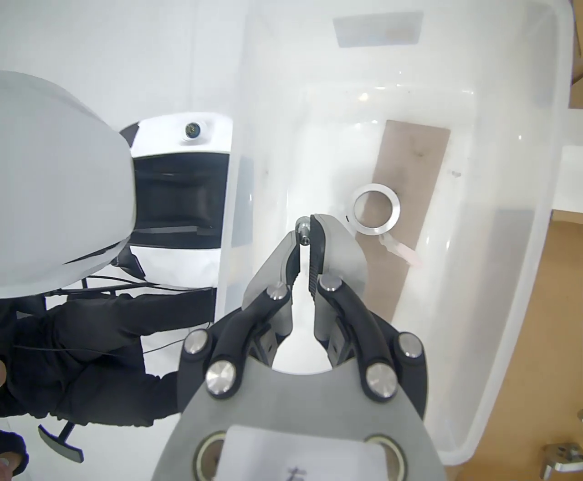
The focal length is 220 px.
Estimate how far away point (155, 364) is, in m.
0.897
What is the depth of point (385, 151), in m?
0.215
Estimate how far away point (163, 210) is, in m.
0.657
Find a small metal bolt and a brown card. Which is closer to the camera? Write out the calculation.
Small metal bolt: at (302, 226), depth ≈ 12.8 cm
Brown card: at (423, 150), depth ≈ 20.7 cm
Depths: 12.8 < 20.7
Closer to the camera: small metal bolt
